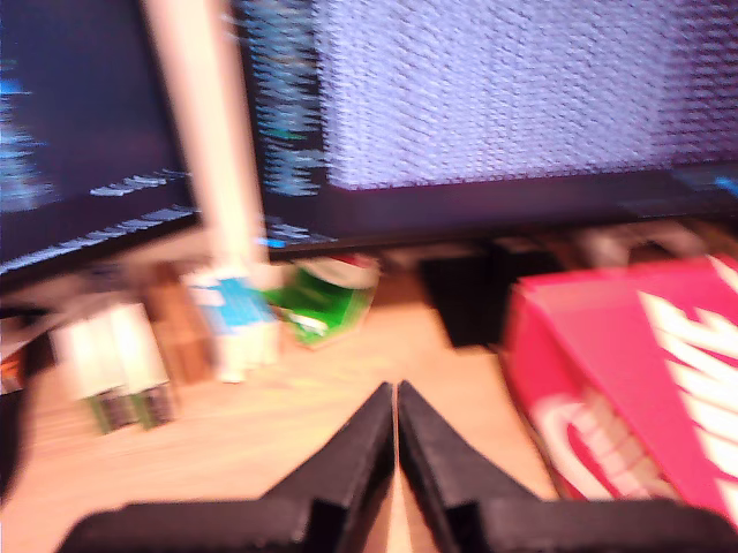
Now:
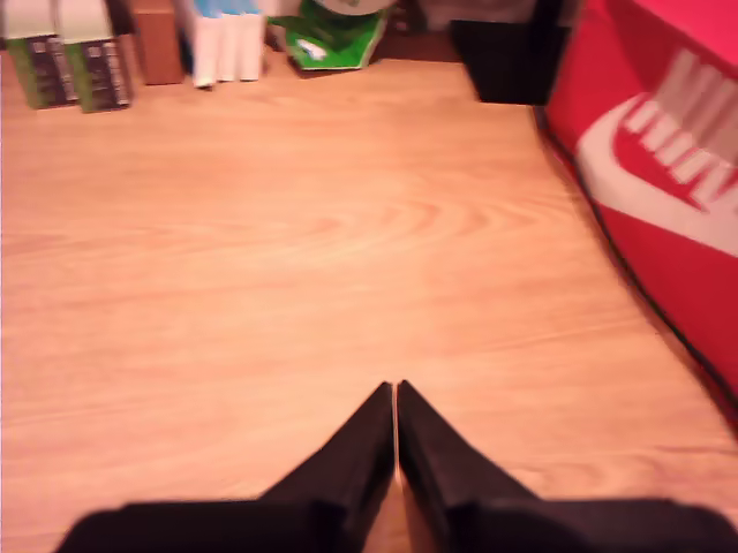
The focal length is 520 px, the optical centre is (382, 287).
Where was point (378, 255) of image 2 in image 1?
out of view
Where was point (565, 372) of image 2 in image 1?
out of view
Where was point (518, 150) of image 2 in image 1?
[494, 411]
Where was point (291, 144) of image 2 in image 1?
[314, 438]
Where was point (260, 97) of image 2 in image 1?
[281, 383]
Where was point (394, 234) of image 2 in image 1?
[411, 534]
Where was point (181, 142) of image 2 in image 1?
[227, 453]
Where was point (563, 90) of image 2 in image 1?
[521, 364]
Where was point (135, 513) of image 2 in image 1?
on the gripper
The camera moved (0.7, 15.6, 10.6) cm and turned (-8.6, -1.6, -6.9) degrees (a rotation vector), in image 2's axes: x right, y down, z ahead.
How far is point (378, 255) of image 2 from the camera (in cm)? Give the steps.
Match in image 1: out of view, so can't triangulate
Depth ≈ 28.8 cm
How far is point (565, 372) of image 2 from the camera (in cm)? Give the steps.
Match in image 1: out of view, so can't triangulate
Depth ≈ 24.0 cm
